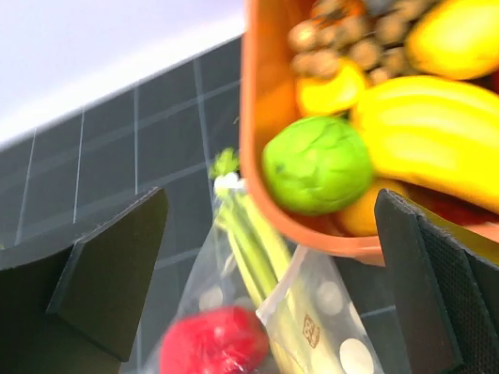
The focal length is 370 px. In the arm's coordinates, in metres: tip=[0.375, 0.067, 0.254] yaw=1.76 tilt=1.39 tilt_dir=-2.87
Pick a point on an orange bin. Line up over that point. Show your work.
Orange bin: at (256, 92)
Spot straight below the gripper: (318, 246)
Gap right in the image: about -0.042 m
Gap up in the image: about 0.120 m
Image right, in the arm's axes = (cos(yaw), sin(yaw)) = (cos(1.76), sin(1.76)) = (-0.188, 0.982)
Image up, in the arm's axes = (-sin(yaw), cos(yaw)) = (-0.982, -0.188)
Move = gap right * image right + gap up * image up = -0.042 * (-0.188, 0.982) + 0.120 * (-0.982, -0.188) = (-0.110, -0.064) m
Target = tip + move = (0.375, 0.067) + (-0.110, -0.064) = (0.265, 0.003) m
Distance to move = sqrt((-0.110)^2 + (-0.064)^2) = 0.127 m
Already lined up (within 0.02 m)? 0.127 >= 0.02, so no
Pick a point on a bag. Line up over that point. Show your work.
Bag: at (350, 346)
Spot straight below the gripper: (318, 246)
Gap right in the image: about -0.022 m (as if seen from straight overhead; perspective puts the point's pixel right of the landing spot)
Gap up in the image: about -0.046 m
Image right, in the arm's axes = (cos(yaw), sin(yaw)) = (cos(1.76), sin(1.76)) = (-0.188, 0.982)
Image up, in the arm's axes = (-sin(yaw), cos(yaw)) = (-0.982, -0.188)
Move = gap right * image right + gap up * image up = -0.022 * (-0.188, 0.982) + (-0.046) * (-0.982, -0.188) = (0.049, -0.013) m
Target = tip + move = (0.375, 0.067) + (0.049, -0.013) = (0.424, 0.054) m
Distance to move = sqrt(0.049^2 + (-0.013)^2) = 0.051 m
Already lined up (within 0.02 m)? 0.051 >= 0.02, so no
